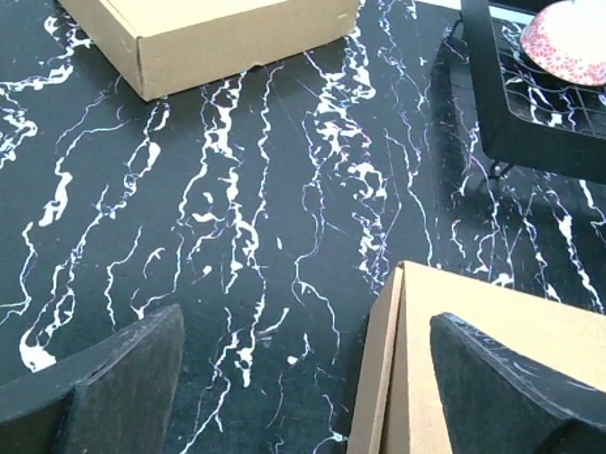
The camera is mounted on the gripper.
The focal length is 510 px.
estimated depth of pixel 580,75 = 55.4 cm
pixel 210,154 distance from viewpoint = 43.7 cm
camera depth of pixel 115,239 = 37.1 cm
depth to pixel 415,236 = 42.0 cm
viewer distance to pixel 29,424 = 6.9 cm
